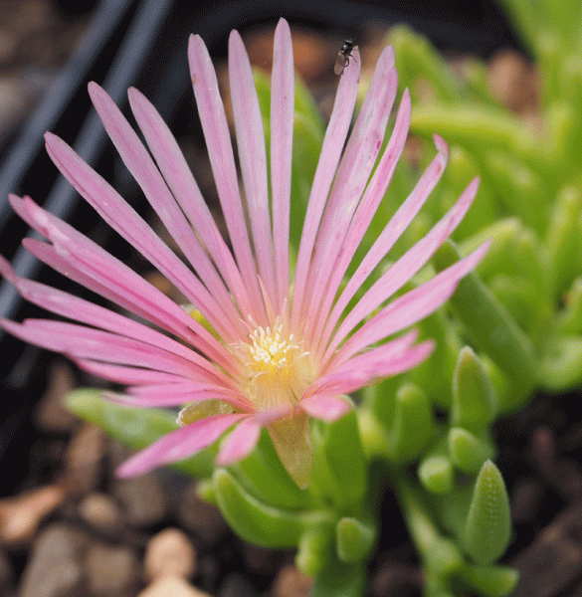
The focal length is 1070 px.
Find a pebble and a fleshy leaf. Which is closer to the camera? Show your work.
Pebble: at (85, 459), depth ≈ 10.4 cm
Fleshy leaf: at (137, 427), depth ≈ 8.3 cm
Comparison: 8.3 < 10.4
Answer: fleshy leaf
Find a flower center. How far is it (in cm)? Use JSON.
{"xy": [276, 368], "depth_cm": 7.1}
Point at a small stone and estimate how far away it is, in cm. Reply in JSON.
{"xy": [55, 401], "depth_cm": 10.9}
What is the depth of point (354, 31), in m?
0.149
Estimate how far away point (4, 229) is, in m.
0.108
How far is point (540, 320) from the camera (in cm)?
9.2
